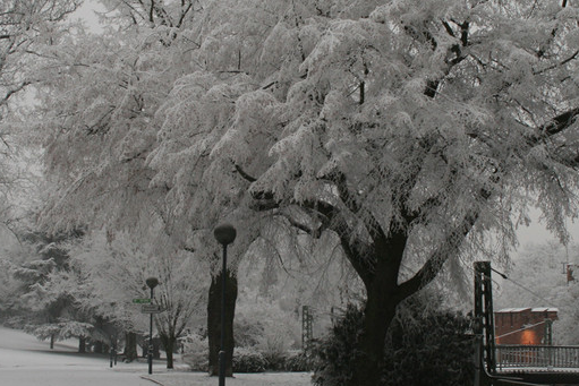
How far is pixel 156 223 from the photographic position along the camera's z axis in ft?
74.5

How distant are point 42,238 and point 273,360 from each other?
3502 centimetres

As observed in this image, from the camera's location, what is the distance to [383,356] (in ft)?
62.4

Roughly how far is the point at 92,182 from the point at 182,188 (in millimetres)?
3115

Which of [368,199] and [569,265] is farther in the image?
[569,265]

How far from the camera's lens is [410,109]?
14.4m

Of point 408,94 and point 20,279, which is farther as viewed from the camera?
point 20,279

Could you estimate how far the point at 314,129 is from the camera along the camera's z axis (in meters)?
14.4

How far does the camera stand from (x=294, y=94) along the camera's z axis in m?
14.7

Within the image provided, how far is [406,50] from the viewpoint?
15775 millimetres

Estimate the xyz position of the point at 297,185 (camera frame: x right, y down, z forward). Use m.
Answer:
(0.14, -0.14, 14.89)

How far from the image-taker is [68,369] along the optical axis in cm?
3971

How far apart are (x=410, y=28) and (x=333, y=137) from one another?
281cm

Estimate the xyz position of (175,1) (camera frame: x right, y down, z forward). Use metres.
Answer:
(-3.08, -5.15, 22.98)

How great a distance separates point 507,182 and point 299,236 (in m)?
8.66

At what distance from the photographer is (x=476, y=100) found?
15.0 meters

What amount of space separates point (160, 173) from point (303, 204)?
296 cm

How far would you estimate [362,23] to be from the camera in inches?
563

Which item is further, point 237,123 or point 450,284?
point 450,284

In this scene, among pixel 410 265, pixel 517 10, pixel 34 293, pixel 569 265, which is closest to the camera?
pixel 517 10

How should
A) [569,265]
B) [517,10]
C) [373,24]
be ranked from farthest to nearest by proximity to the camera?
1. [569,265]
2. [517,10]
3. [373,24]

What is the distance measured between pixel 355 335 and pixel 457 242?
528cm

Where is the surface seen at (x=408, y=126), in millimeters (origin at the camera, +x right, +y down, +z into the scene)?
(1969, -1107, 14141)
